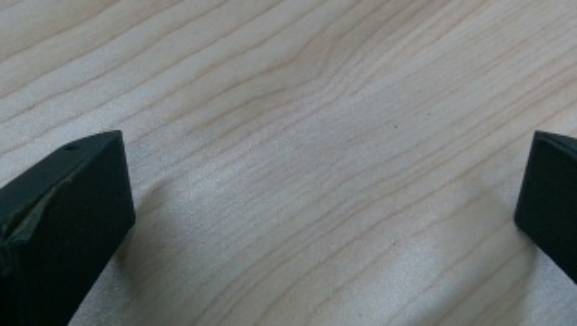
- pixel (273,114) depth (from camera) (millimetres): 134
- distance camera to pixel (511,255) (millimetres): 118
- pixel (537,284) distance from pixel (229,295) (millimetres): 88
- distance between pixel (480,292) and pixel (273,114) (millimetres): 82
